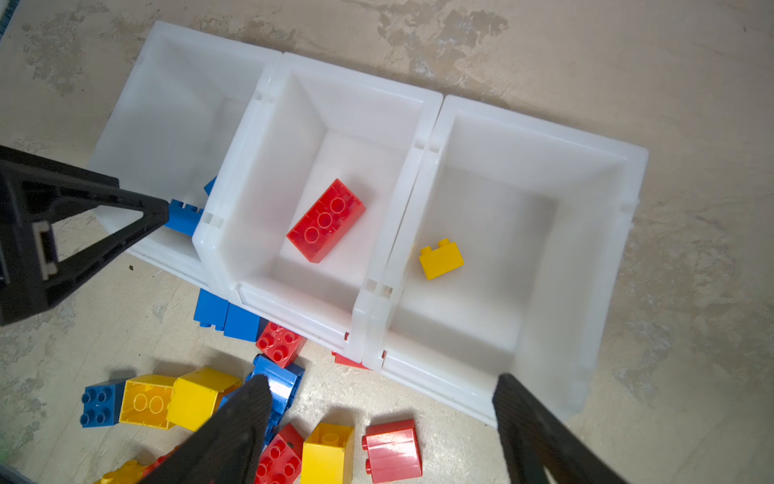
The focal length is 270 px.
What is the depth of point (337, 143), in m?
0.265
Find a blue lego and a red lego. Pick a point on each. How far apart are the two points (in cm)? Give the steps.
Blue lego: pixel (100, 399), depth ≈ 24.2 cm
Red lego: pixel (337, 210), depth ≈ 23.4 cm
Offset across the image ≈ 26.3 cm
Depth offset = 24.2 - 23.4 = 0.8 cm
Distance = √(offset across the image² + depth offset²) = √(26.3² + 0.8²) = 26.3 cm
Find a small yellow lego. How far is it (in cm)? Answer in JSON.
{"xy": [329, 446], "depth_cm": 20.4}
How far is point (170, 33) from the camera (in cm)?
21.9
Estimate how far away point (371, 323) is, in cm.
16.5
